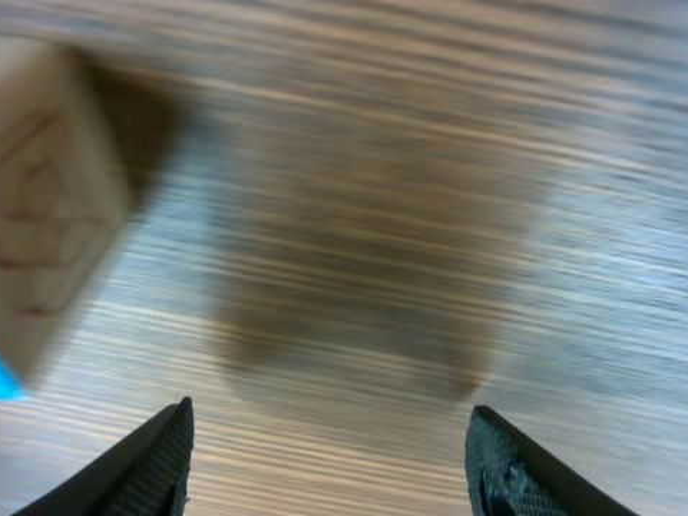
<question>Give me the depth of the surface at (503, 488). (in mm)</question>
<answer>76 millimeters</answer>
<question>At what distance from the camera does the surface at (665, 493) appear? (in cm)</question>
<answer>12.3 centimeters</answer>
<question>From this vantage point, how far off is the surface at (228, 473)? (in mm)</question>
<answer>149 millimeters</answer>
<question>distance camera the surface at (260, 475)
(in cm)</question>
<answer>14.6 centimeters</answer>
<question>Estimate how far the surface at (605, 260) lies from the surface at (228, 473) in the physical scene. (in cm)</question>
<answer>13.0 centimeters</answer>
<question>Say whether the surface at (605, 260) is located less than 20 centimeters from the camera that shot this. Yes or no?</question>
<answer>yes</answer>
